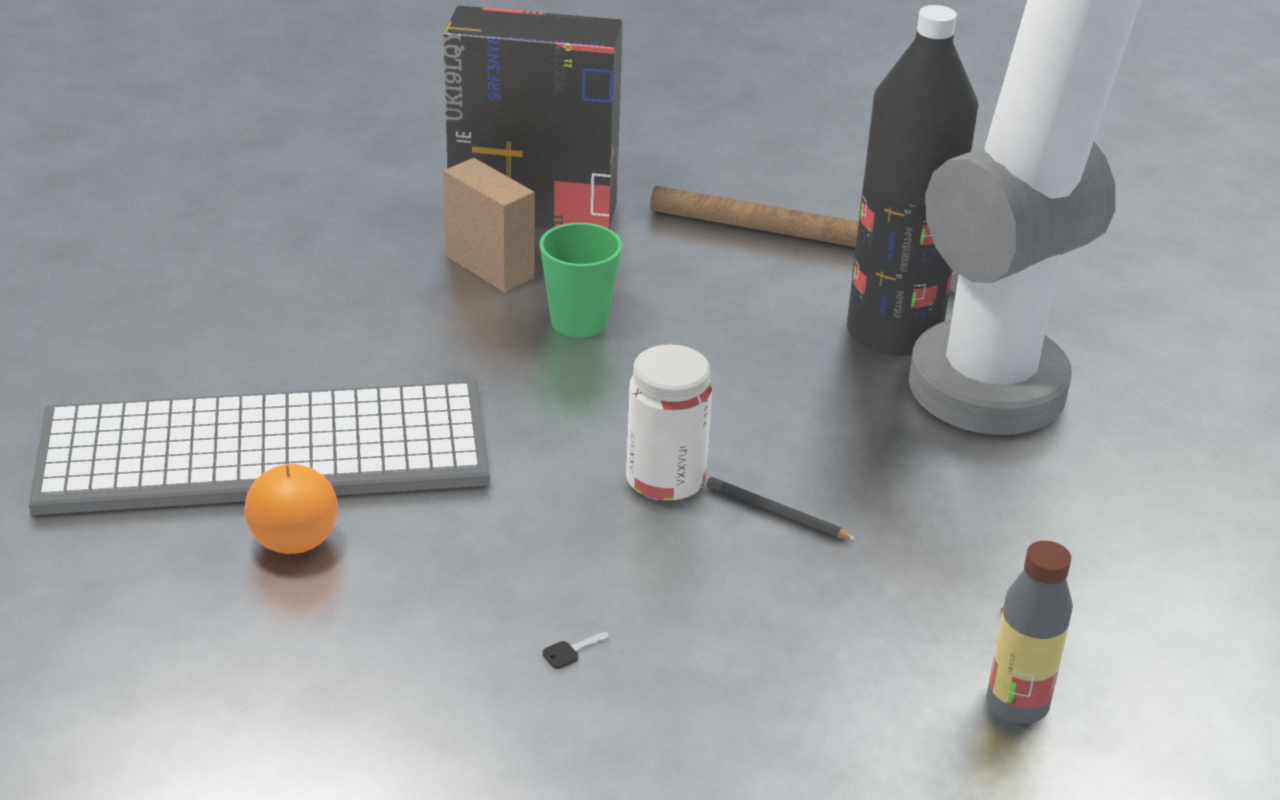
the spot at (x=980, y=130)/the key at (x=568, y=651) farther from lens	the spot at (x=980, y=130)
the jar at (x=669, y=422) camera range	4.9 ft
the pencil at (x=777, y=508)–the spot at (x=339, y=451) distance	1.2 ft
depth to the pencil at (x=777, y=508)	5.0 ft
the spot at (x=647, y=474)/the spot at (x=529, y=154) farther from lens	the spot at (x=529, y=154)
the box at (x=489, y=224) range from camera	5.7 ft
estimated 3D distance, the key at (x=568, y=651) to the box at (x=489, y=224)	1.6 ft
